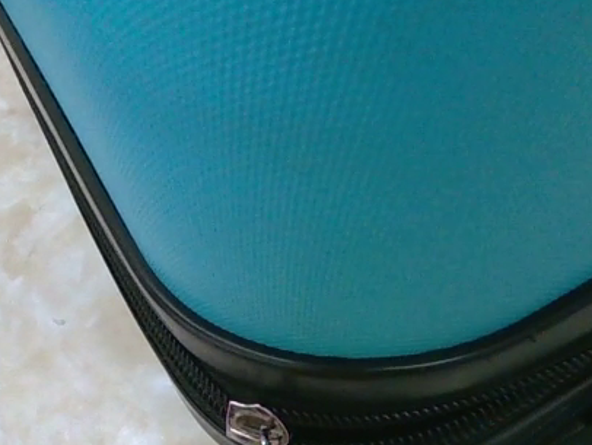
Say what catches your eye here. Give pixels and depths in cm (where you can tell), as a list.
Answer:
- shell (384, 111)
- slider (257, 428): 9.6 cm

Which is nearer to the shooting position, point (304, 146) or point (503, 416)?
point (304, 146)

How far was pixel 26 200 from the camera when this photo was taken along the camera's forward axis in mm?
341

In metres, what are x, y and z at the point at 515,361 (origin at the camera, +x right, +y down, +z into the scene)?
(0.037, 0.024, 0.098)

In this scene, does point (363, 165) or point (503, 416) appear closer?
point (363, 165)

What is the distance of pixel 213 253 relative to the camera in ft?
0.271

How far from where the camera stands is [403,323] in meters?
0.087

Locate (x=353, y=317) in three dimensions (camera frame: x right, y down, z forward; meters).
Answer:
(0.009, 0.014, 0.085)

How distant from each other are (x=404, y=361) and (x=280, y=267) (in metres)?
0.028

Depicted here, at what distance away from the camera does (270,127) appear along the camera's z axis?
0.066 metres

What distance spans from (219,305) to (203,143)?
0.030 m

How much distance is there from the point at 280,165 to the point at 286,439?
51 mm

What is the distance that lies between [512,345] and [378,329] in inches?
0.98

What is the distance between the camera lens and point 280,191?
7.2 centimetres

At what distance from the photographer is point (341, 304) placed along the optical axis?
0.084m

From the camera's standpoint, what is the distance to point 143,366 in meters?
0.246

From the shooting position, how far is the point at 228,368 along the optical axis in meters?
0.096

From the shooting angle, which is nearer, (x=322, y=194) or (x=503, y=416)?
(x=322, y=194)
